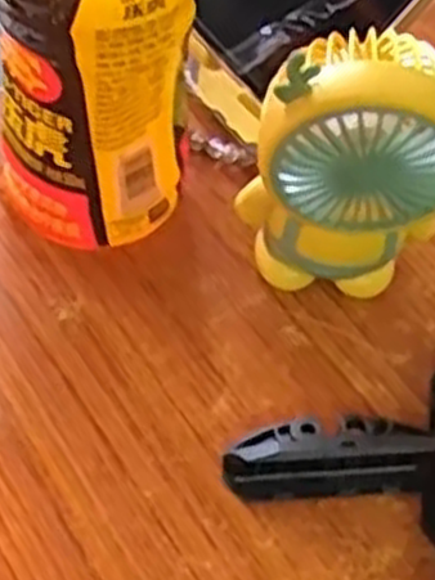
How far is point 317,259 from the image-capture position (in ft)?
1.181

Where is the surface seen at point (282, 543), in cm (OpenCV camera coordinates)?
(2.1, 8.2, 32.8)

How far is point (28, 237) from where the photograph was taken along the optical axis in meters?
0.387

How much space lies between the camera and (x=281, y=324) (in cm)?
37.4

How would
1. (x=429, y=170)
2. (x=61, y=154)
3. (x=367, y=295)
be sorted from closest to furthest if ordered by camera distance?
(x=429, y=170) < (x=61, y=154) < (x=367, y=295)

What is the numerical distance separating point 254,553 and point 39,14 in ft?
0.599

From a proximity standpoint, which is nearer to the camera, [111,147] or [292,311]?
[111,147]

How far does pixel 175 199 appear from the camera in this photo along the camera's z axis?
15.19 inches

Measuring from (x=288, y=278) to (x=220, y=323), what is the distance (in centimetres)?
3.3

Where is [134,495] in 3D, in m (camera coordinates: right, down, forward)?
(-0.028, 0.068, 0.332)

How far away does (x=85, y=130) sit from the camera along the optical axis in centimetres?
33.1

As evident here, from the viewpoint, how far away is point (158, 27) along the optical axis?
0.996ft

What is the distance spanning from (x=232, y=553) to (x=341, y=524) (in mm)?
37

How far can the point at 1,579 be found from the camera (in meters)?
0.311

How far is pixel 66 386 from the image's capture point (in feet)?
1.155

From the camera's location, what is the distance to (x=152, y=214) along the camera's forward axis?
0.380 meters

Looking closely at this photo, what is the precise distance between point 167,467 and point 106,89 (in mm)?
127

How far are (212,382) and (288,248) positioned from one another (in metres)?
0.055

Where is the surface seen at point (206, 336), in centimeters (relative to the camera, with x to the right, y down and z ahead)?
(-0.4, 1.7, 36.8)

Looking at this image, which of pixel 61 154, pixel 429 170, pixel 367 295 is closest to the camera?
pixel 429 170

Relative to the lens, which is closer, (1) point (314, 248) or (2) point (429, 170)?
(2) point (429, 170)

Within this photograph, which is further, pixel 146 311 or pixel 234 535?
pixel 146 311

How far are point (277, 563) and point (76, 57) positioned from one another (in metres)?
0.172
